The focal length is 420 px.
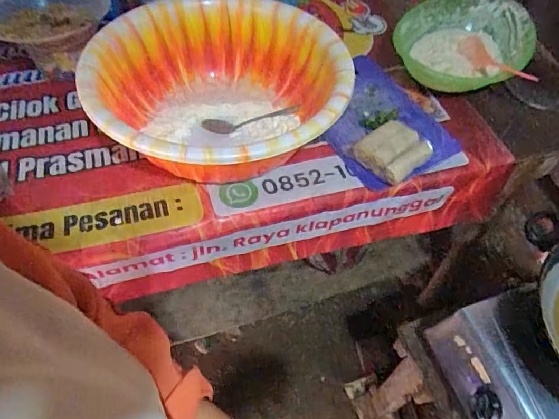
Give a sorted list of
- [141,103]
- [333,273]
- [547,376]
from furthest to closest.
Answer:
[333,273] > [141,103] > [547,376]

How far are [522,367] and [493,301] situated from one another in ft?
0.33

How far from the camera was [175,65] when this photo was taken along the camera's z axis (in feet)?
2.55

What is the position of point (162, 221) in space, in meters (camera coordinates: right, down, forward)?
(-0.169, 0.018, 0.602)

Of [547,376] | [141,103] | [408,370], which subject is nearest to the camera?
[547,376]

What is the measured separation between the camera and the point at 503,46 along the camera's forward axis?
2.703 ft

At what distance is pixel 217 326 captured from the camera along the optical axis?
45.70 inches

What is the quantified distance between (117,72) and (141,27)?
4.08 inches

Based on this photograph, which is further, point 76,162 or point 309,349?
point 309,349

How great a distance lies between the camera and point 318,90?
26.92 inches

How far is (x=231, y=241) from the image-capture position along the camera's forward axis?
25.65 inches

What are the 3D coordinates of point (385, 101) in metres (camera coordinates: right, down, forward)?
(0.191, -0.197, 0.776)

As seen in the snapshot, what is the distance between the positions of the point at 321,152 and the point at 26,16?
0.57 metres

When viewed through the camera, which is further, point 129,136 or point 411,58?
point 411,58

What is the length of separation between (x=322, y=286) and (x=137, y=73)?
31.23 inches

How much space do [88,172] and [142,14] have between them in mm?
292

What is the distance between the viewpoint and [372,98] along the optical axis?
0.77 metres

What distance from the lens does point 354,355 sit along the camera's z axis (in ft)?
4.57

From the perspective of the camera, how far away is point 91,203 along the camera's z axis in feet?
2.02

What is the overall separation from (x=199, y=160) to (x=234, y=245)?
0.20m

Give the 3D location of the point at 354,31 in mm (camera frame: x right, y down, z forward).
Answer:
(160, -382, 906)

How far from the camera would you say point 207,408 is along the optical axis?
0.36 metres

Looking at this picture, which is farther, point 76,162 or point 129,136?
point 76,162
